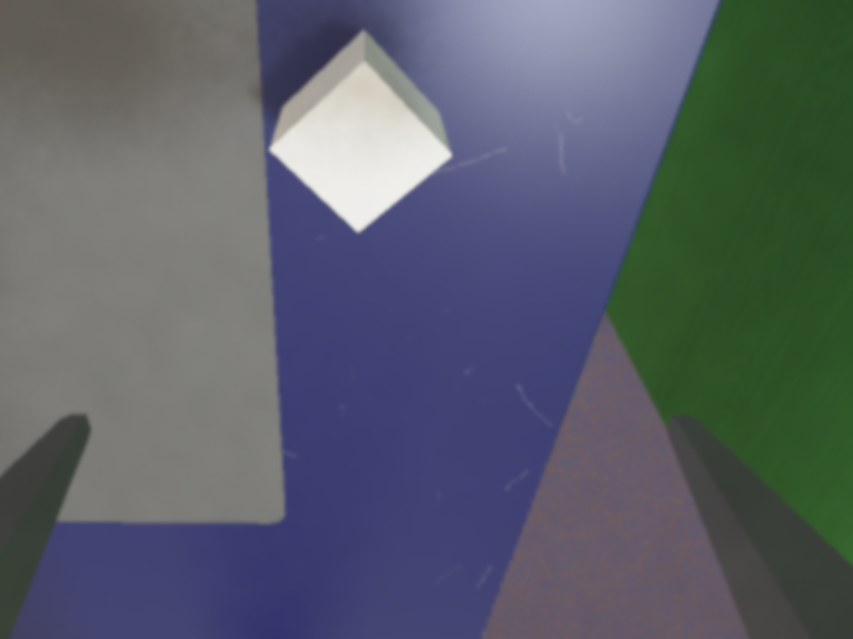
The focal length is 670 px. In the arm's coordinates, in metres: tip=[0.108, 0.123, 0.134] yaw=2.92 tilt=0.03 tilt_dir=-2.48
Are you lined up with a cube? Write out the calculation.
Cube: pixel (360, 134)
Going straight down, the gripper lands at: (371, 165)
Error right in the image ≈ -0.002 m
Error up in the image ≈ 0.010 m
Image right, in the arm's axes = (cos(yaw), sin(yaw)) = (cos(2.92), sin(2.92)) = (-0.976, 0.220)
Image up, in the arm's axes = (-sin(yaw), cos(yaw)) = (-0.220, -0.976)
Move = error right × image right + error up × image up = -0.002 × (-0.976, 0.220) + 0.010 × (-0.220, -0.976) = (0.000, -0.010) m
New position = tip + move = (0.108, 0.123) + (0.000, -0.010) = (0.108, 0.113) m
Length of the move = √(0.000² + (-0.010)²) = 0.010 m
Lined up (within 0.02 m)? 0.010 < 0.02, so yes
